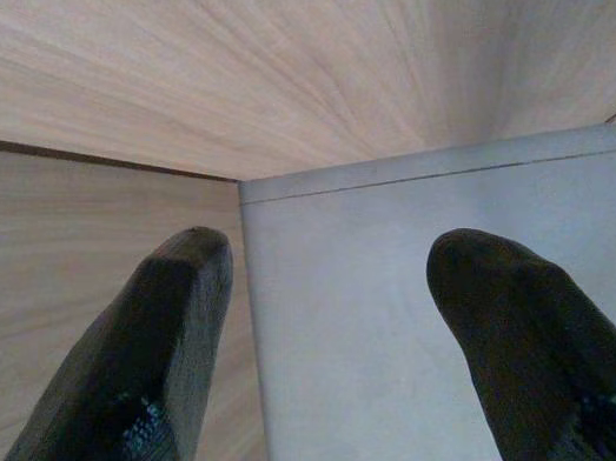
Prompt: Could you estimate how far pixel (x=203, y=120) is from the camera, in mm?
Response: 349 mm.

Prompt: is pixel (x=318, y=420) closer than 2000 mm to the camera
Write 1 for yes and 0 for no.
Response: 1

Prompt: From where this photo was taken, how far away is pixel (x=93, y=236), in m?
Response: 0.445 m.

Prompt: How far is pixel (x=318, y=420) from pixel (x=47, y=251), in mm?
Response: 519 mm.

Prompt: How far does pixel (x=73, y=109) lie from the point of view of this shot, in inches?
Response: 11.3 in.

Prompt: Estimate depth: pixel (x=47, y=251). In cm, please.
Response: 40.0 cm.

